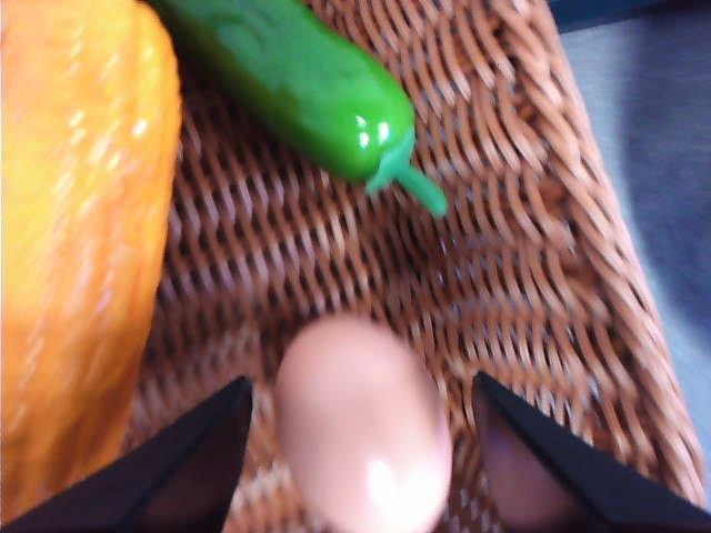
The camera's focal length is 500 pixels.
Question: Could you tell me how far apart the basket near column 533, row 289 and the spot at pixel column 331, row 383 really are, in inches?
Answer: about 2.4 in

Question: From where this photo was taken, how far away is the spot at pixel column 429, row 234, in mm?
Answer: about 159 mm

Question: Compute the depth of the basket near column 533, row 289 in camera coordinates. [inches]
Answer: about 5.5 in

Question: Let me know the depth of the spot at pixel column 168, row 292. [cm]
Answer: about 15.0 cm

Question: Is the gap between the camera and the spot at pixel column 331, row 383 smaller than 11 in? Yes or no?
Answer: yes

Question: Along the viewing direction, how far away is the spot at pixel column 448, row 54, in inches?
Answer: about 5.3 in

